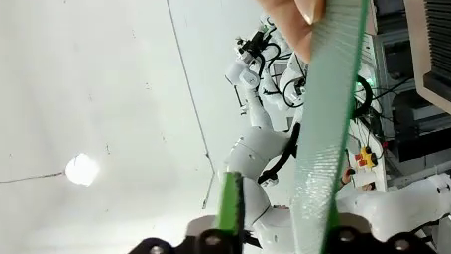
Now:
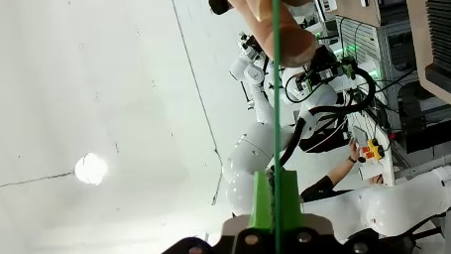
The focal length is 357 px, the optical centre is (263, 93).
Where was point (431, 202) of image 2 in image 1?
[428, 209]
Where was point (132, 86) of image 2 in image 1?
[125, 88]
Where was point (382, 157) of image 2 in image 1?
[374, 164]
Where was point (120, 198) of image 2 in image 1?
[110, 201]
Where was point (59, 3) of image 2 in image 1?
[55, 2]
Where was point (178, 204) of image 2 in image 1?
[169, 208]
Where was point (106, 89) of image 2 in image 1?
[99, 91]
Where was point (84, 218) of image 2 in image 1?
[74, 219]
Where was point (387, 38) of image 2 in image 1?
[382, 46]
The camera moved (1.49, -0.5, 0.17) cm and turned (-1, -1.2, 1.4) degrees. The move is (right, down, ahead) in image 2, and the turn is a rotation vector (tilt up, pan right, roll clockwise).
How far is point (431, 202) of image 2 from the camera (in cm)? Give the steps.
In image 1: (428, 209)
Lens distortion: too large to triangulate
Depth ≈ 76.6 cm
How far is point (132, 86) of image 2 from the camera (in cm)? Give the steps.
In image 1: (125, 88)
Lens distortion: too large to triangulate
Depth ≈ 543.2 cm
